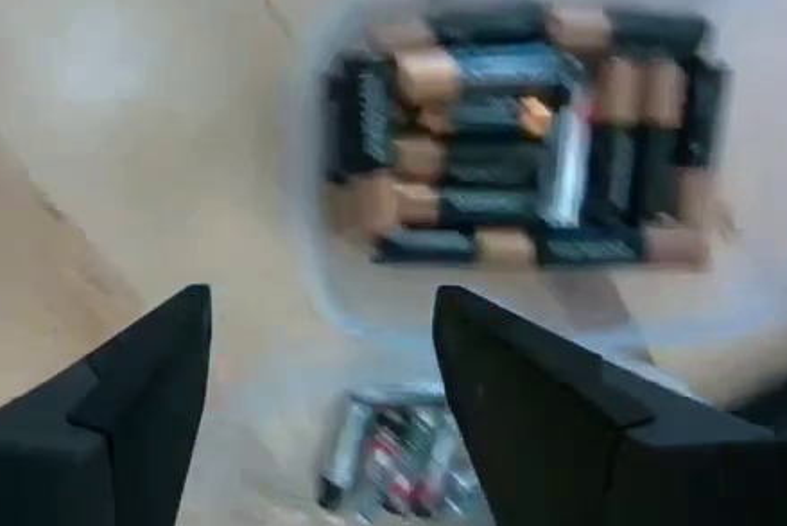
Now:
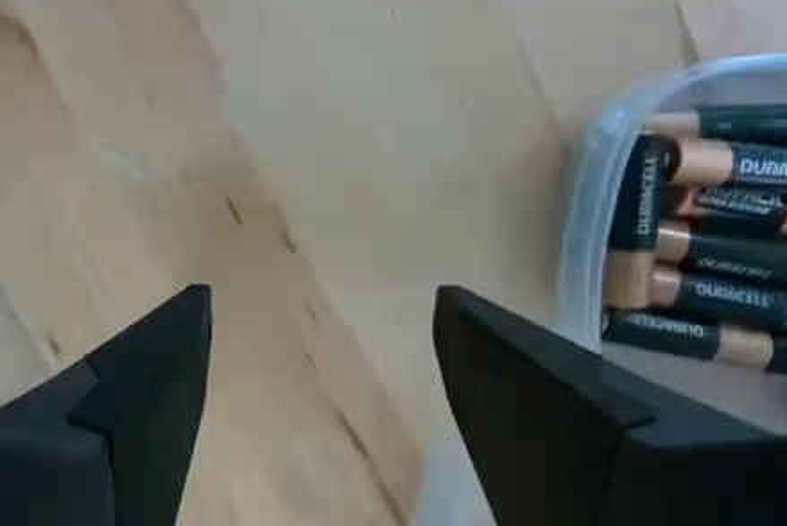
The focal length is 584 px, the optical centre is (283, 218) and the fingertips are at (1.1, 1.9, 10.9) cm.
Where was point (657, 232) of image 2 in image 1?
[393, 151]
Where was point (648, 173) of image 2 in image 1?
[362, 90]
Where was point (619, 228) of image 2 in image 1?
[349, 153]
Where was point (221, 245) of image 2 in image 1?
out of view
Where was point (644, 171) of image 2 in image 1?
[359, 88]
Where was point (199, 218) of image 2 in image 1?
out of view
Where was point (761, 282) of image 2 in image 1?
[510, 185]
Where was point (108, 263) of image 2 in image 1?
out of view
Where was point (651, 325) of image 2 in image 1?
[416, 245]
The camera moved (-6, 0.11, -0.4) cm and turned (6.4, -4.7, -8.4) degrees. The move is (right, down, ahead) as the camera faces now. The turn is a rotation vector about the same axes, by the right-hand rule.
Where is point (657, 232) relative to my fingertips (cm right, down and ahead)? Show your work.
In image 1: (393, 151)
Lens distortion: small
Corrected for the turn = (393, 151) rotated by (-6.4, 4.7, 8.4) degrees = (447, 236)
Shift in x = 447 − 657 = -210 px
Pixels from centre = 447 − 283 = 164 px
Depth = (focal length × move right − pixels from centre × move ahead) ÷ shift = (584 × (-6) − 164 × (-0.4)) ÷ (-210) = (-3504 − (-65.6)) ÷ (-210) = -3438.4 ÷ (-210) = 16.4 cm
Right of the camera = (x − centre x) × depth ÷ focal length = (657 − 283) × 16.4 ÷ 584 = 10.5 cm
Down from the camera = (y − centre y) × depth ÷ focal length = (232 − 218) × 16.4 ÷ 584 = 0.4 cm
Offset = (right, down, depth) − fingertips = (10.5, 0.4, 16.4) − (1.1, 1.9, 10.9) = (9.4, -1.5, 5.5) cm
If I closed now, would that point be between the fingertips? no
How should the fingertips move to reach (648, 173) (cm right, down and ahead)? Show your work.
In image 1: (362, 90)
Lens distortion: small
Corrected for the turn = (362, 90) rotated by (-6.4, 4.7, 8.4) degrees = (423, 172)
Shift in x = 423 − 648 = -225 px
Pixels from centre = 423 − 283 = 140 px
Depth = (focal length × move right − pixels from centre × move ahead) ÷ shift = (584 × (-6) − 140 × (-0.4)) ÷ (-225) = (-3504 − (-56)) ÷ (-225) = -3448 ÷ (-225) = 15.3 cm
Right of the camera = (x − centre x) × depth ÷ focal length = (648 − 283) × 15.3 ÷ 584 = 9.6 cm
Down from the camera = (y − centre y) × depth ÷ focal length = (173 − 218) × 15.3 ÷ 584 = -1.2 cm
Offset = (right, down, depth) − fingertips = (9.6, -1.2, 15.3) − (1.1, 1.9, 10.9) = (8.5, -3.1, 4.4) cm
If I closed now, would that point be between the fingertips? no
